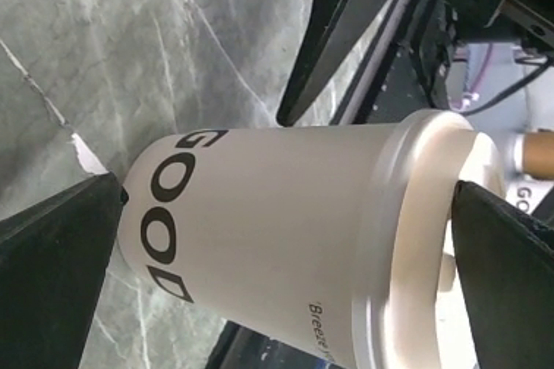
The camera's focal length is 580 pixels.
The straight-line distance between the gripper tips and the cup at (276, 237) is 0.02 meters.
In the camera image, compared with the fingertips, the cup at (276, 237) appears lower.
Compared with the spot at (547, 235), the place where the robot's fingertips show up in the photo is higher.
